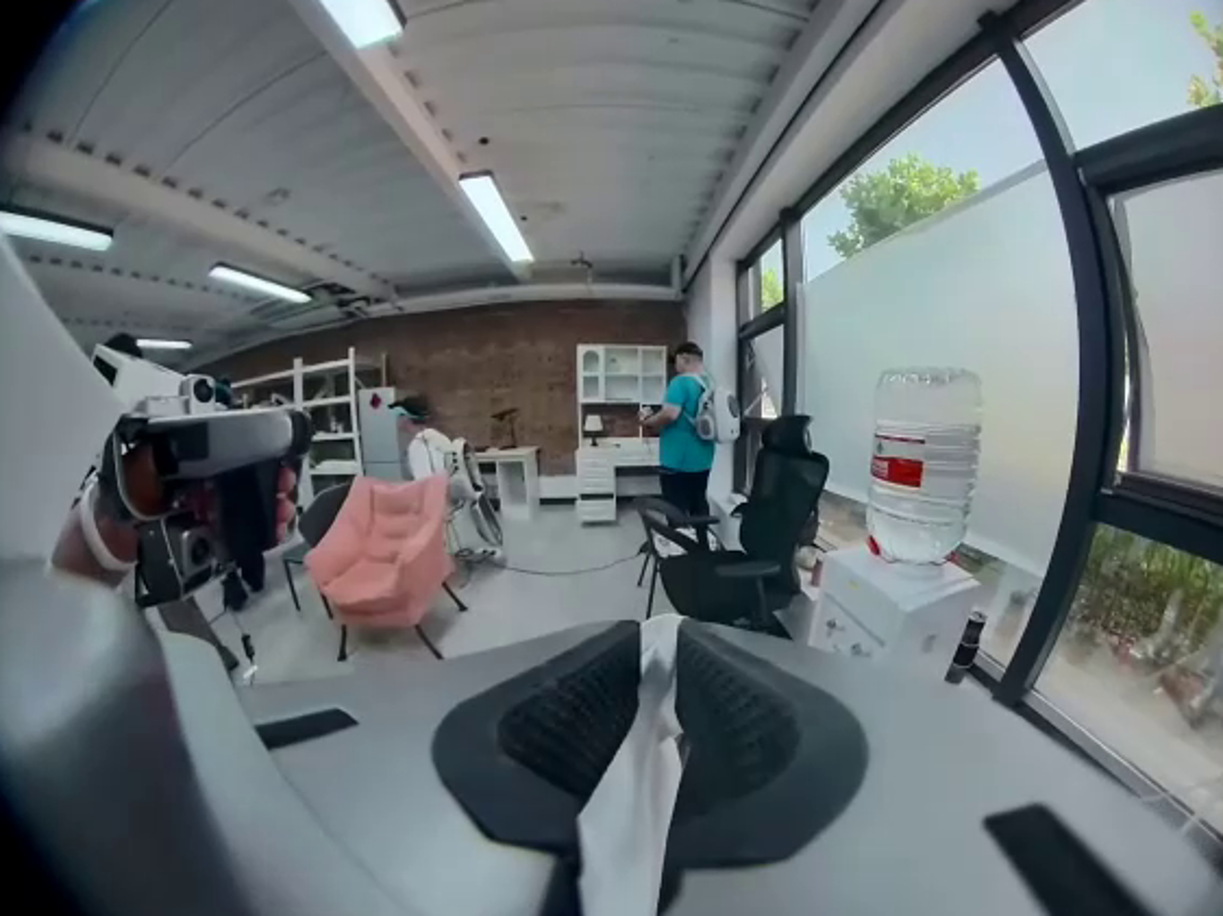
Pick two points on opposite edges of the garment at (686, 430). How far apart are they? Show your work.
Actual size ≈ 74.3 cm
Edge pixels: (686, 375), (686, 471)
Size in the image = 471 − 375 = 96 px
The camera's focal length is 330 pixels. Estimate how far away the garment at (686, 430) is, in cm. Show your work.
Distance from the camera = focal length × actual size / size in the image = 330 × 74.3 / 96 = 255.4 cm
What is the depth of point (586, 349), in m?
3.889
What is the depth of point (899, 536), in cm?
64.2
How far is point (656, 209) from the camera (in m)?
2.534
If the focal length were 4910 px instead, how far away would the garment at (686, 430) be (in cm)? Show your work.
Distance from the camera = focal length × actual size / size in the image = 4910 × 74.3 / 96 = 3800.1 cm
